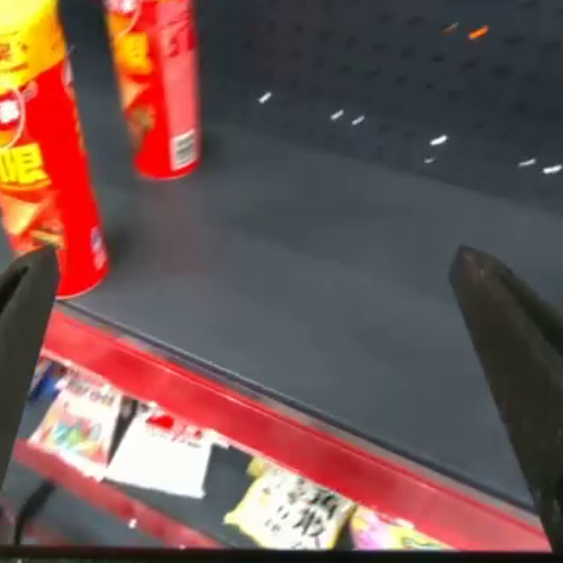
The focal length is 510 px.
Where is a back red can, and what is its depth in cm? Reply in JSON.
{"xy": [155, 86], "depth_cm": 41.8}
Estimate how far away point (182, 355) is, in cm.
35.1
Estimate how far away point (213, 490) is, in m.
0.711
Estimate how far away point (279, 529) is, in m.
0.664
